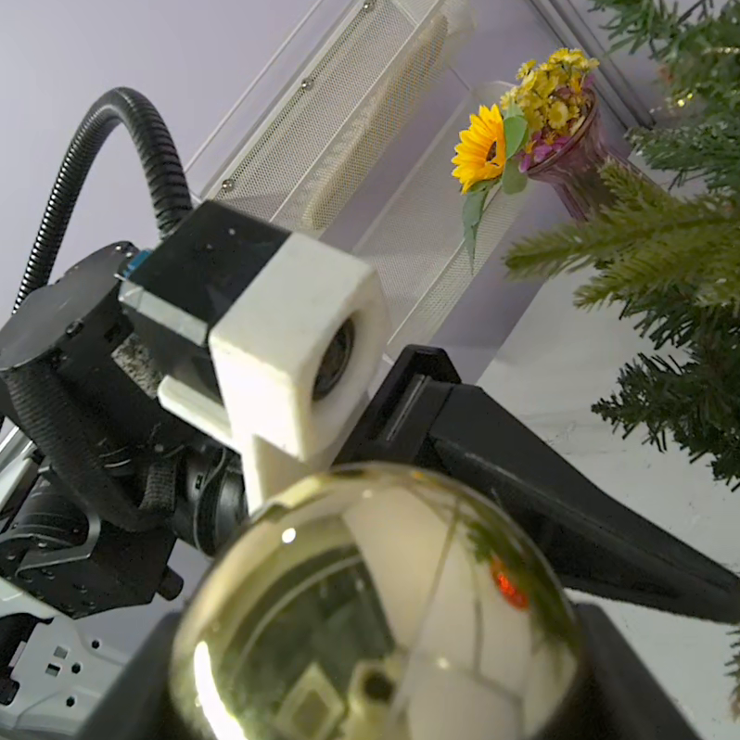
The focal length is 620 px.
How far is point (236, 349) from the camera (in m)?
0.119
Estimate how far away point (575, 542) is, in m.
0.161
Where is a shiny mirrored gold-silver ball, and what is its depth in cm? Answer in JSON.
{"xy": [308, 691], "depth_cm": 6.5}
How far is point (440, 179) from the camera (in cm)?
76.7
